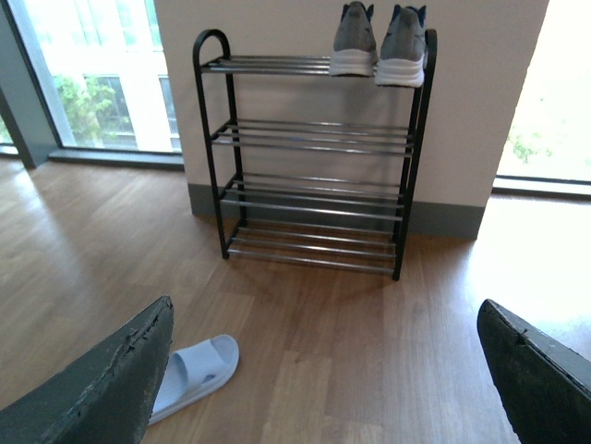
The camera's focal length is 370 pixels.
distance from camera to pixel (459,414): 63 centimetres
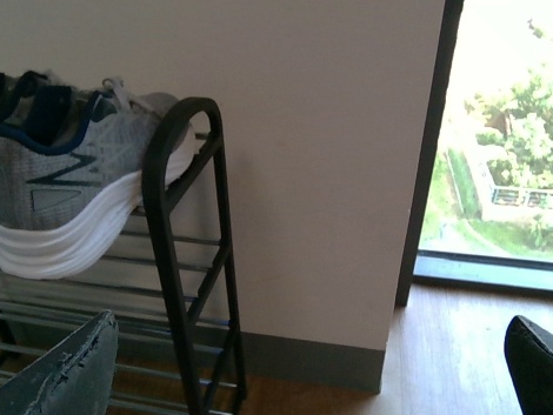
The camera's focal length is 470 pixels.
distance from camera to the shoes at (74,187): 36 centimetres
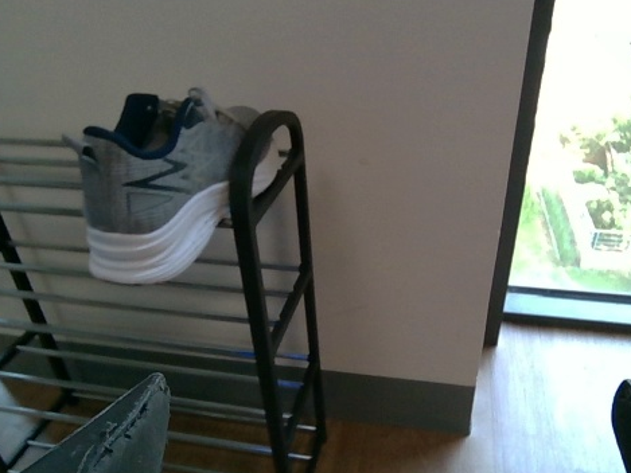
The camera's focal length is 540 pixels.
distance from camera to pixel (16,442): 92 centimetres
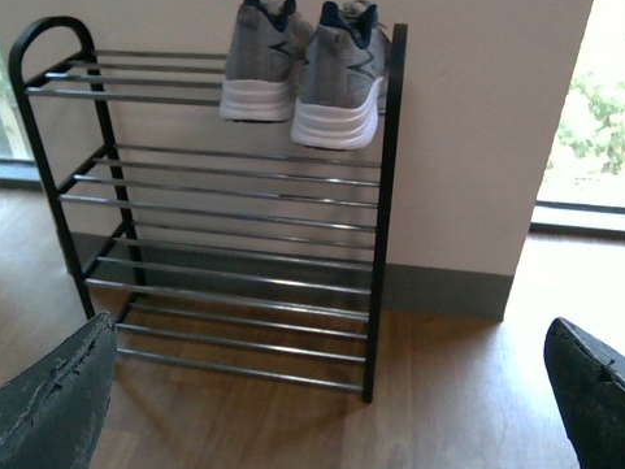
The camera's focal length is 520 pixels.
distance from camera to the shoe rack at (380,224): 63 centimetres
